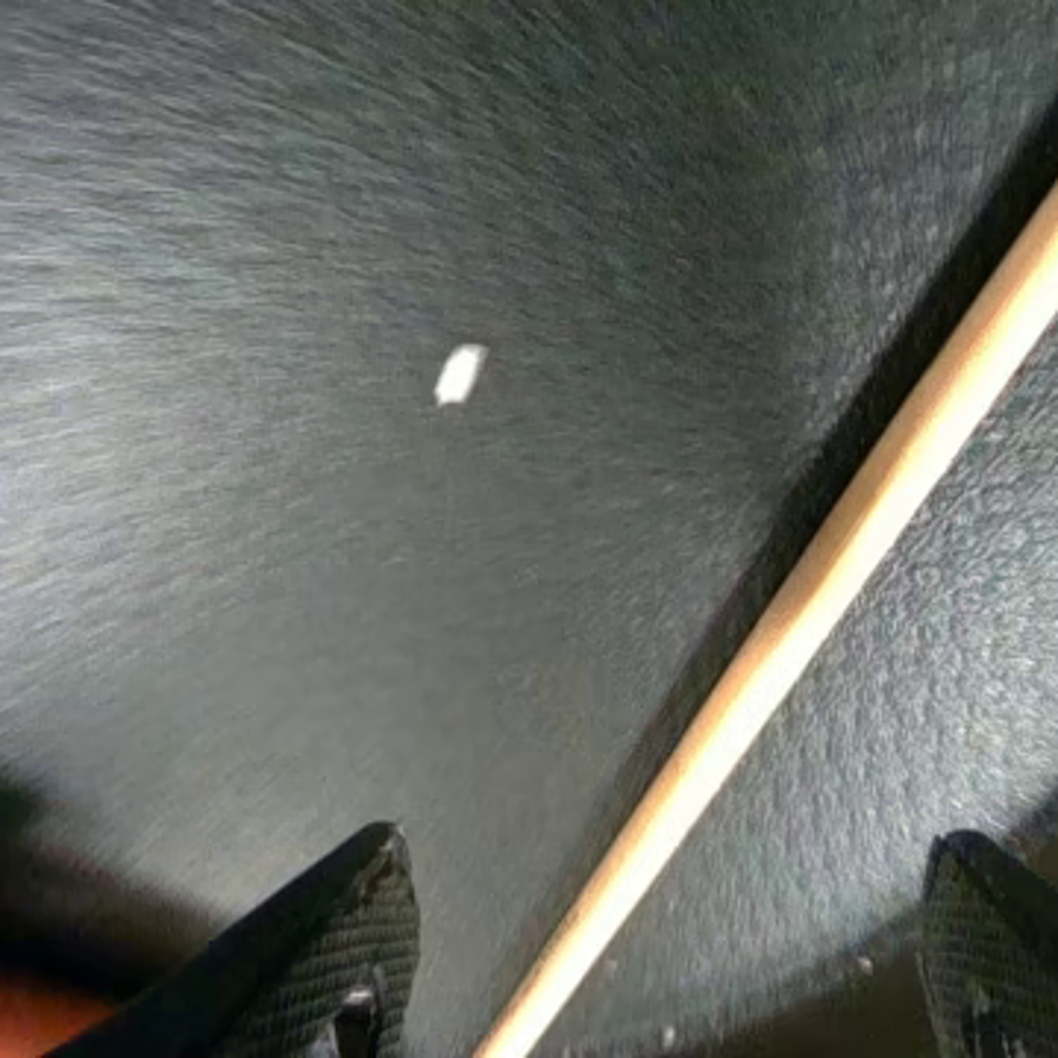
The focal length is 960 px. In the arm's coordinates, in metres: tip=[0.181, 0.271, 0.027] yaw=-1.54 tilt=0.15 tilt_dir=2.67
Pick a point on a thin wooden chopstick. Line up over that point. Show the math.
Thin wooden chopstick: at (918, 468)
Going straight down, the gripper lands at: (691, 648)
Error right in the image ≈ 0.025 m
Error up in the image ≈ 0.028 m
Image right, in the arm's axes = (cos(yaw), sin(yaw)) = (cos(-1.54), sin(-1.54)) = (0.031, -1.000)
Image up, in the arm's axes = (-sin(yaw), cos(yaw)) = (1.000, 0.031)
Move = error right * image right + error up * image up = 0.025 * (0.031, -1.000) + 0.028 * (1.000, 0.031) = (0.029, -0.024) m
New position = tip + move = (0.181, 0.271) + (0.029, -0.024) = (0.210, 0.247) m
Length of the move = sqrt(0.029^2 + (-0.024)^2) = 0.038 m
Already lined up (within 0.02 m)? 0.038 >= 0.02, so no
